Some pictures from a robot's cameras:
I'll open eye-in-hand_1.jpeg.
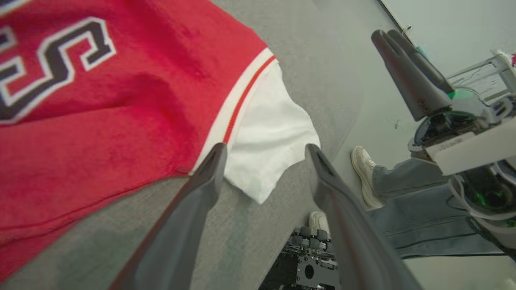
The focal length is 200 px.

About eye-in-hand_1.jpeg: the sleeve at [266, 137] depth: 0.169 m
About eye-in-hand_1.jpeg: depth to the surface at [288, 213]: 0.188 m
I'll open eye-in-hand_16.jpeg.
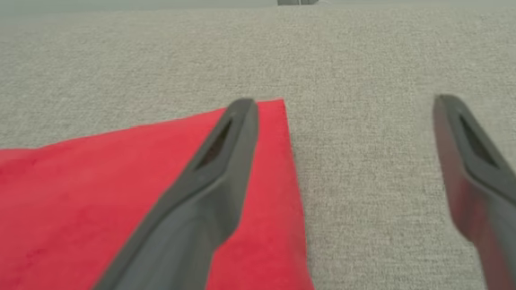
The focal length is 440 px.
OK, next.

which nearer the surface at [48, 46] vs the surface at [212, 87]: the surface at [212, 87]
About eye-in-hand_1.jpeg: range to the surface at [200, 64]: 0.143 m
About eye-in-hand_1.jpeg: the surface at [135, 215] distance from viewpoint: 0.111 m
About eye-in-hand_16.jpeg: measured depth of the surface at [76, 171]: 0.241 m
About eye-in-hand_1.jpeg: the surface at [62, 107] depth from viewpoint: 0.102 m
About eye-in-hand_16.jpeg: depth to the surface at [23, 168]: 0.247 m
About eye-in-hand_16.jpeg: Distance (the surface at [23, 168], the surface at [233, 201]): 0.192 m
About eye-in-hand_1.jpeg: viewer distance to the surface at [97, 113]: 0.110 m
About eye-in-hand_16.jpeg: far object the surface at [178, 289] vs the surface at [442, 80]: the surface at [442, 80]
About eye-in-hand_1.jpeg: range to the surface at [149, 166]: 0.119 m
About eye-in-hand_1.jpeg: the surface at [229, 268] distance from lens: 0.138 m
